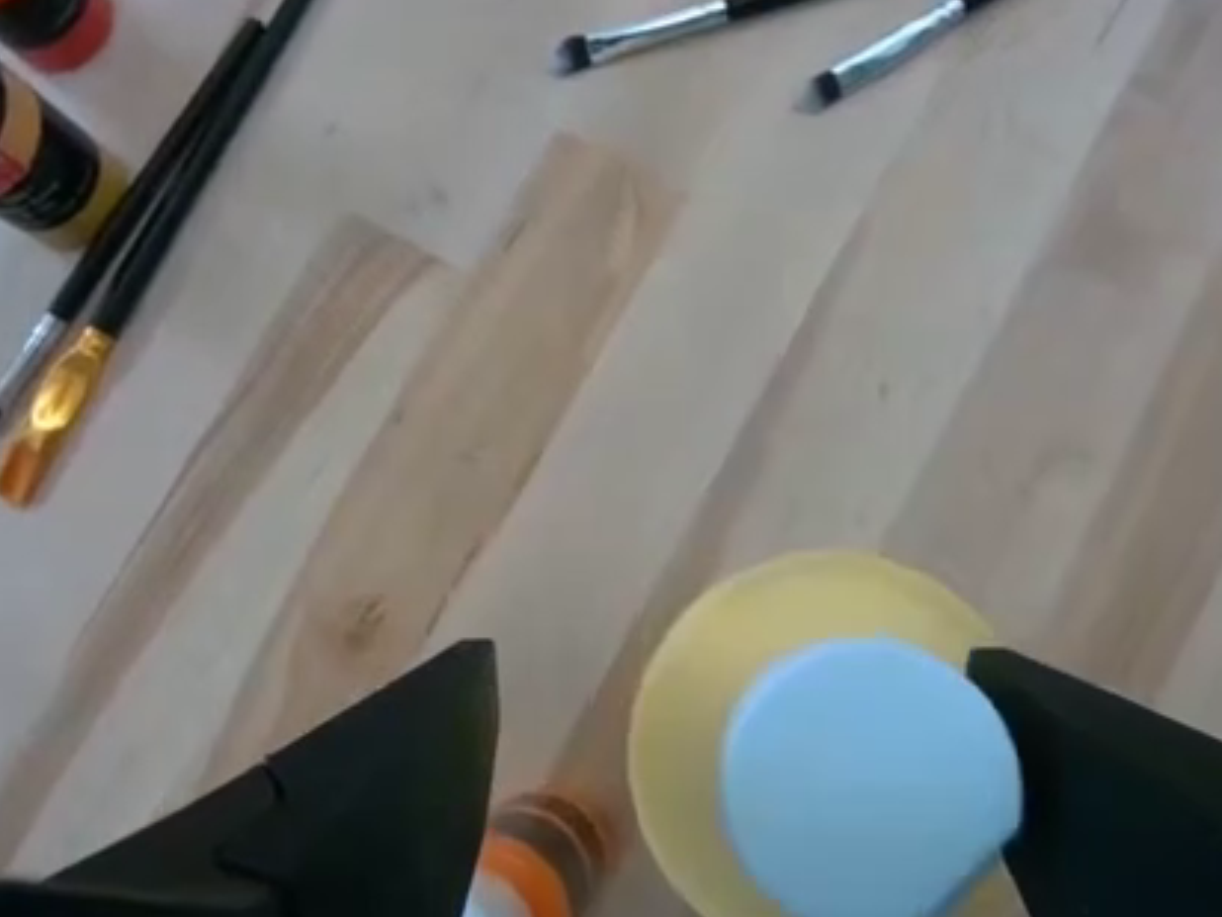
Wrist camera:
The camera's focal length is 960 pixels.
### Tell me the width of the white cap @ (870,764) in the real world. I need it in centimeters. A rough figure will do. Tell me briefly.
Just about 3 cm.

